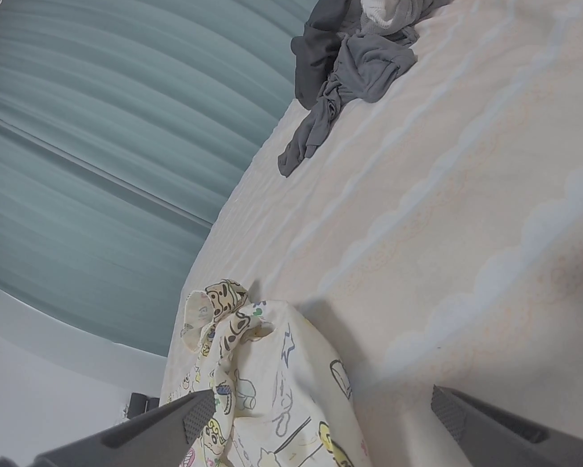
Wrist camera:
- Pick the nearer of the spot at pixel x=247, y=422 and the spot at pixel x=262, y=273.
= spot at pixel x=247, y=422
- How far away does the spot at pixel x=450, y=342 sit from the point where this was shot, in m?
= 0.075
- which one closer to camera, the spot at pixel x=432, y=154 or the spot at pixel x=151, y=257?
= spot at pixel x=432, y=154
